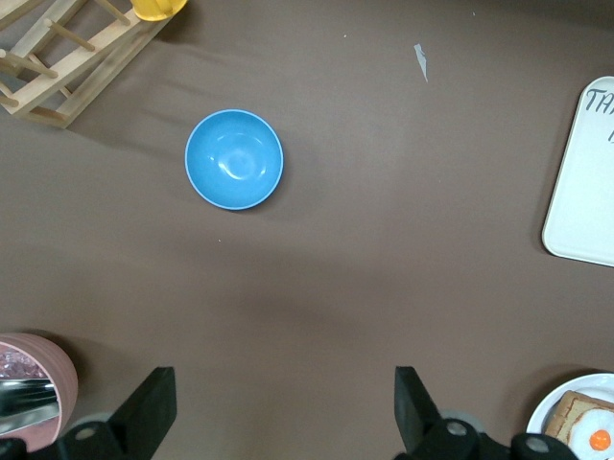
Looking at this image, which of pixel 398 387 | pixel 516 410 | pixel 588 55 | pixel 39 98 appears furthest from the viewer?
pixel 516 410

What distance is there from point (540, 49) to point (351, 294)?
0.449 metres

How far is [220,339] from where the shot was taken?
592 millimetres

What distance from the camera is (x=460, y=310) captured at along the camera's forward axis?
0.580 m

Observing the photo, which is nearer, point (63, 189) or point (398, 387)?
point (398, 387)

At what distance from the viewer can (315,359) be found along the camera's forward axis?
1.948 feet

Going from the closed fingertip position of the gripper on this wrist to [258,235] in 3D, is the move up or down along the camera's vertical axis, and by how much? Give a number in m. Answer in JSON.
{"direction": "up", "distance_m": 0.061}

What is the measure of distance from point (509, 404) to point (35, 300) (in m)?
0.783

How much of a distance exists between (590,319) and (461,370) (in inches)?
8.44

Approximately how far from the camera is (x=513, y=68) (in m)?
0.530

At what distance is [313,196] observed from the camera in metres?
0.560

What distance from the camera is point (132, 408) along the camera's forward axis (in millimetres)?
117

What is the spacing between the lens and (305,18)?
1.725ft

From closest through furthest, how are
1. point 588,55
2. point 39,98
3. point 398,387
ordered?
point 398,387
point 39,98
point 588,55

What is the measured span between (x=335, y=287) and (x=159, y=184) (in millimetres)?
310

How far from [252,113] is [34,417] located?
56.0cm

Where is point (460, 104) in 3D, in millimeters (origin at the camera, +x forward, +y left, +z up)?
(538, -220, 189)

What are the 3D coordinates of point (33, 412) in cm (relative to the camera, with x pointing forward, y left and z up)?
(55.8, 41.9, -27.0)

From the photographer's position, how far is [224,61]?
53.5 centimetres

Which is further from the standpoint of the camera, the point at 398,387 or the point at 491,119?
the point at 491,119

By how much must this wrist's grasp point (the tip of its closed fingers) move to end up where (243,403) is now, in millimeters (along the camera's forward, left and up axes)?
(442, 99, -216)

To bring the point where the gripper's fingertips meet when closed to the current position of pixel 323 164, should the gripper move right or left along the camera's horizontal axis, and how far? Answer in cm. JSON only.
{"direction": "right", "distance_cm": 3.1}

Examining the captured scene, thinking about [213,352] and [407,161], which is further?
[213,352]

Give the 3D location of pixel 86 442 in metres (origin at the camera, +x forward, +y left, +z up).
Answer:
(0.100, 0.060, -0.056)

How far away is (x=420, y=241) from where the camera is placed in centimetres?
56.6

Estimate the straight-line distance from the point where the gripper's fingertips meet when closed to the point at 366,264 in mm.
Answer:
420

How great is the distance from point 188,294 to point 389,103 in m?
0.421
